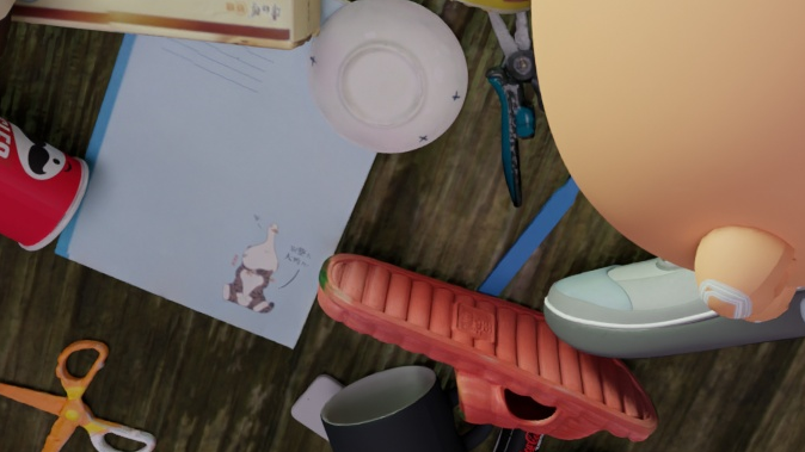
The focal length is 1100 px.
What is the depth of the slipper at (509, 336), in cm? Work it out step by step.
Edge pixels: (318, 304), (655, 411)
Real span parallel to the image plane: about 24.0 cm
Span in pixels = sqrt((655 - 318)^2 + (411 - 304)^2) = 354 px
Distance = focal length * real span / span in pixels = 1100 * 24.0 / 354 = 74.6 cm
